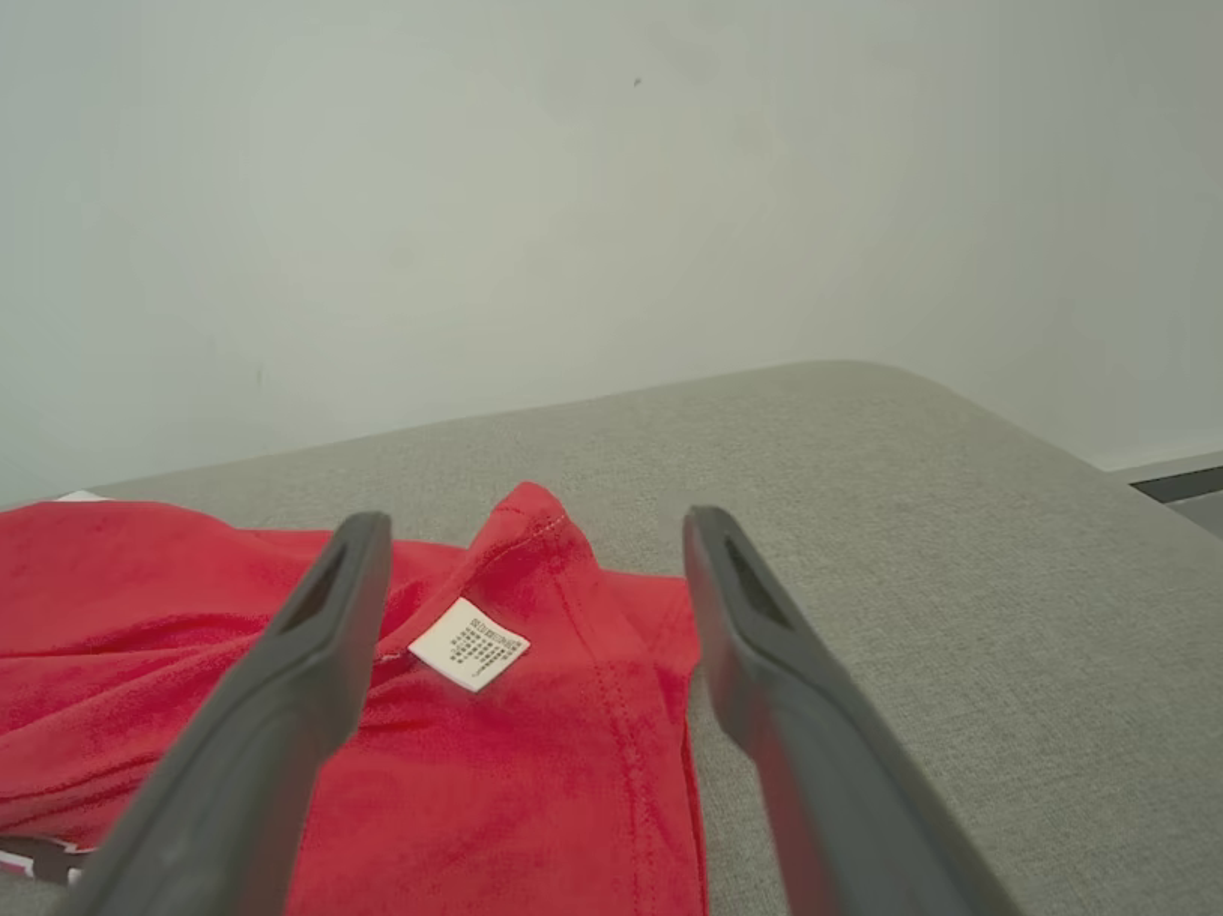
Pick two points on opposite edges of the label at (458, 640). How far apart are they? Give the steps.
Actual size ≈ 2.9 cm
Edges: (433, 623), (503, 670)
Size in the image = sqrt((503 - 433)^2 + (670 - 623)^2) = 84 px
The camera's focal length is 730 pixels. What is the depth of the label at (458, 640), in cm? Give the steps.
Depth = focal length * actual size / size in the image = 730 * 2.9 / 84 = 25.2 cm
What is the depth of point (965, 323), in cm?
73.4
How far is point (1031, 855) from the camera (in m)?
0.19
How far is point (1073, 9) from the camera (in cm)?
61.6
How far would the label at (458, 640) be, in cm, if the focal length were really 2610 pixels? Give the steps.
Depth = focal length * actual size / size in the image = 2610 * 2.9 / 84 = 90.1 cm
